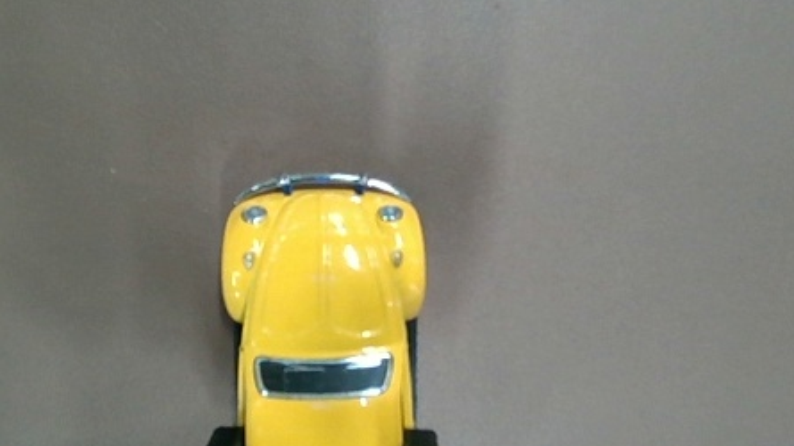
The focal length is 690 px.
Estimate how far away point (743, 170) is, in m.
0.182
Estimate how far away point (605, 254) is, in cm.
18.3
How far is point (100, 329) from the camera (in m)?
0.175
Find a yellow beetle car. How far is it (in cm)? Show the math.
Position in the image: (323, 250)
Edges: (238, 393), (413, 393)
Apparent size = 413 - 238 = 175 px
Actual size ~ 3.9 cm
Distance = focal length * actual size / apparent size = 690 * 3.9 / 175 = 15.4 cm
